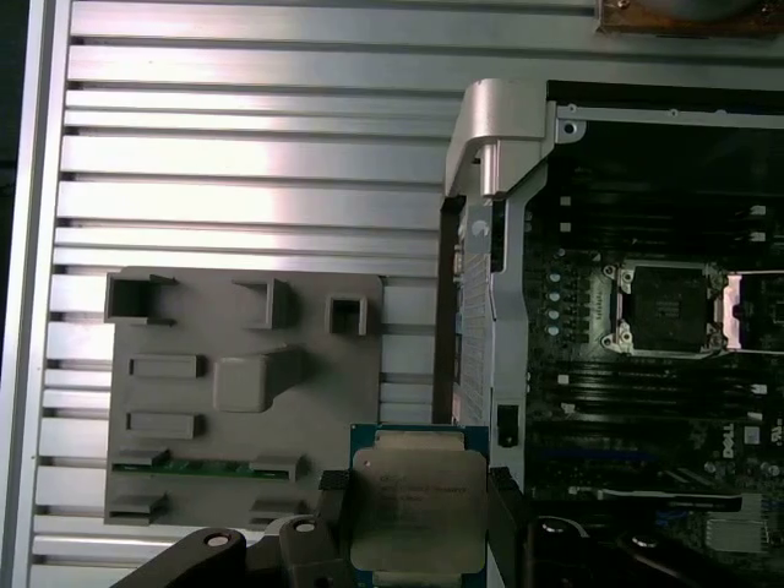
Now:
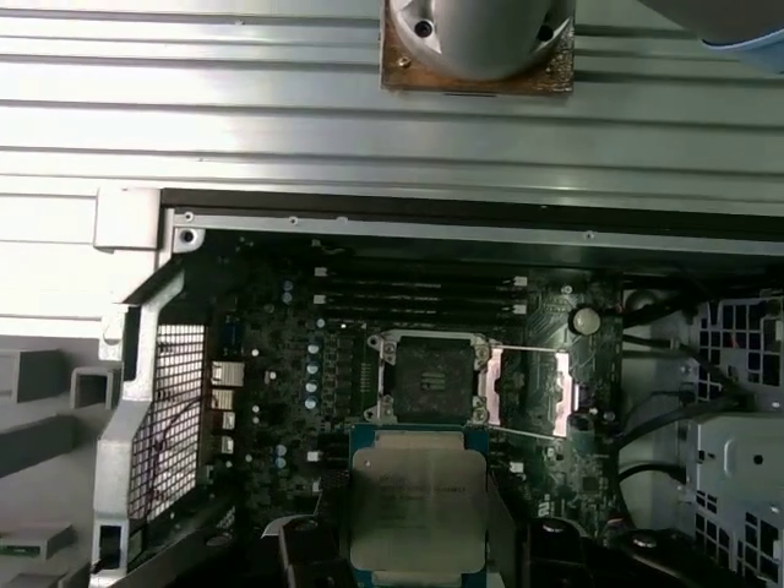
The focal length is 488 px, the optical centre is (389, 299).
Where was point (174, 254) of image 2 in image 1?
[556, 145]
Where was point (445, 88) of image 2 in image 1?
[660, 29]
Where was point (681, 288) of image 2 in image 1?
out of view
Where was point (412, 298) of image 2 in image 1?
[645, 229]
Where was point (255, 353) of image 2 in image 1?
hidden
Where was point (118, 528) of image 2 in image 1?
[515, 407]
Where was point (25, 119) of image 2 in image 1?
[244, 59]
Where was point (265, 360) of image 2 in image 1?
hidden
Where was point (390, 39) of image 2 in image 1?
out of view
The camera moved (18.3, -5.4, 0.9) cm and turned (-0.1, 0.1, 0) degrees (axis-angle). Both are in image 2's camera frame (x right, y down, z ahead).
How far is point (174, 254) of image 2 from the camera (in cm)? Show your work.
Same point in image 1: (556, 145)
Lens distortion: small
Without the rotation = (556, 145) rotated by (0.1, -0.1, 0) degrees = (555, 144)
Disparity in x = 555 − 174 = 381 px
Pixels from centre = 555 − 389 = 166 px
Depth = (focal length × move right − pixels from centre × move ahead) ÷ disparity = (488 × 18.3 − 166 × 0.9) ÷ 381 = (8930.4 − 149.4) ÷ 381 = 8781 ÷ 381 = 23.0 cm
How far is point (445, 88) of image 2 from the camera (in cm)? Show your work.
Same point in image 1: (660, 29)
Lens distortion: small
Without the rotation = (660, 29) rotated by (0.1, -0.1, 0) degrees = (659, 28)
Disparity in x = 659 − 445 = 214 px
Pixels from centre = 659 − 389 = 270 px
Depth = (focal length × move right − pixels from centre × move ahead) ÷ disparity = (488 × 18.3 − 270 × 0.9) ÷ 214 = (8930.4 − 243) ÷ 214 = 8687.4 ÷ 214 = 40.6 cm
